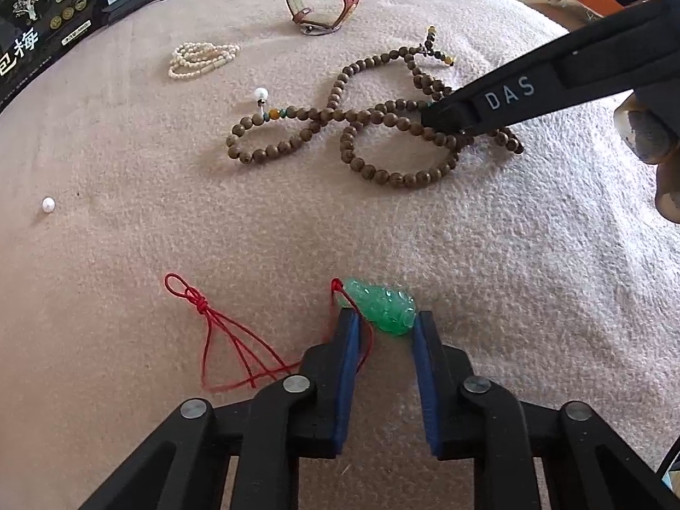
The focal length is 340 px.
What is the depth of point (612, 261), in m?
0.142
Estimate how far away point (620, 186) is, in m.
0.169
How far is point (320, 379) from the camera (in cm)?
8.1
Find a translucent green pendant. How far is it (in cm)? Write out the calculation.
Pixel: (386, 308)
Edge pixels: (373, 323), (383, 286)
Span in pixels = √((383 - 373)² + (323 - 286)²) = 38 px
Real span ≈ 1.4 cm
Distance from the camera = focal length × real span / span in pixels = 340 × 1.4 / 38 = 12.5 cm
